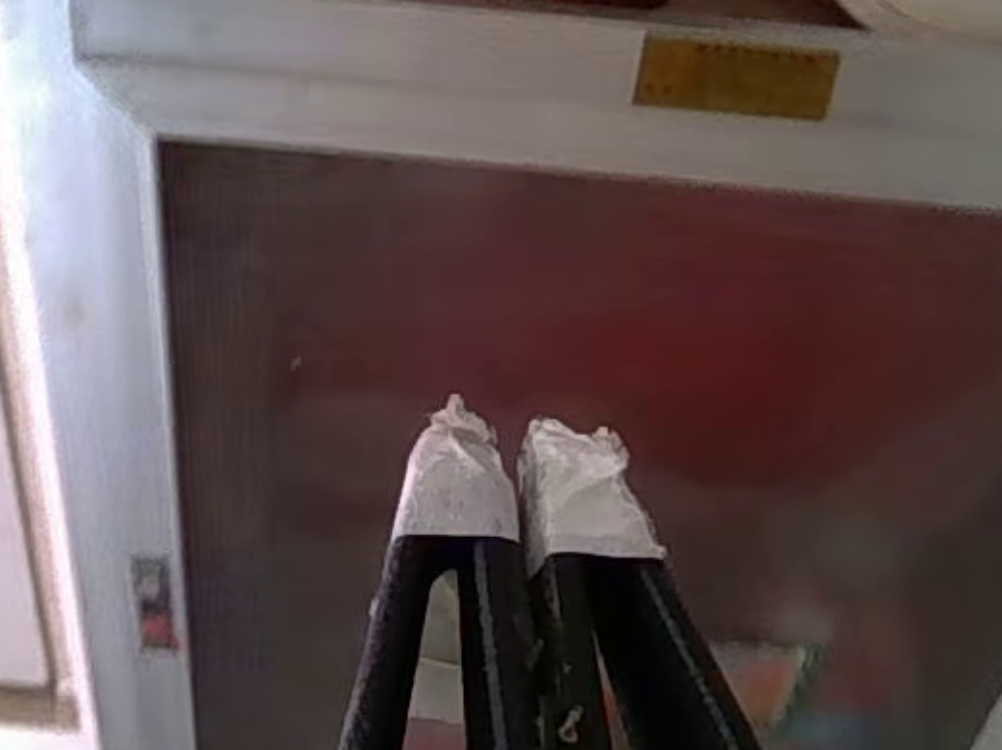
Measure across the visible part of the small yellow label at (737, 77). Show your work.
True size ≈ 9.3 cm
Edges: (639, 69), (832, 86)
Size in pixels = √((832 − 639)² + (86 − 69)²) = 194 px
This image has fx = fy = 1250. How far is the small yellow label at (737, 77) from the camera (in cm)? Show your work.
Depth = focal length × true size / size in pixels = 1250 × 9.3 / 194 = 59.9 cm
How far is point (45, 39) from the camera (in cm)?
61.4
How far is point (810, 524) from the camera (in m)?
0.775
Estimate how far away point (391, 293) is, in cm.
68.9
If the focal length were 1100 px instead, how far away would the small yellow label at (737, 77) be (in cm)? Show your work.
Depth = focal length × true size / size in pixels = 1100 × 9.3 / 194 = 52.7 cm
